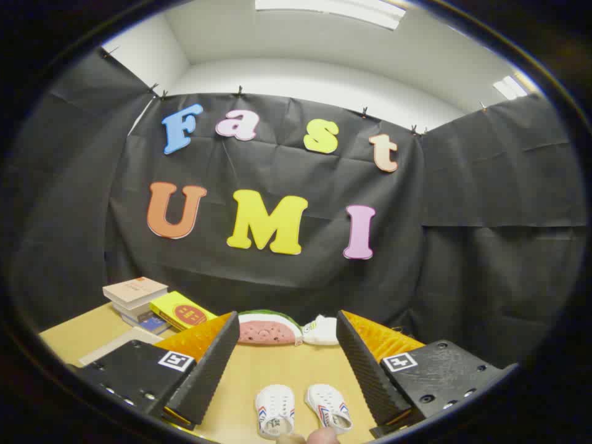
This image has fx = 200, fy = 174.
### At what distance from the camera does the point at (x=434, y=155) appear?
Around 97.0cm.

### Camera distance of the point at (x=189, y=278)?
Around 83.5cm.

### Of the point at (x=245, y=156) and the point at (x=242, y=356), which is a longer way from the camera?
The point at (x=245, y=156).

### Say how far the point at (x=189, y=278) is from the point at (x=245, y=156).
Around 76.1cm.

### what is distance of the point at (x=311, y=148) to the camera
Around 101.4cm.

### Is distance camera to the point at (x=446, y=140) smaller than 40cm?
Nope.

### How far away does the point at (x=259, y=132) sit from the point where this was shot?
Around 99.5cm.

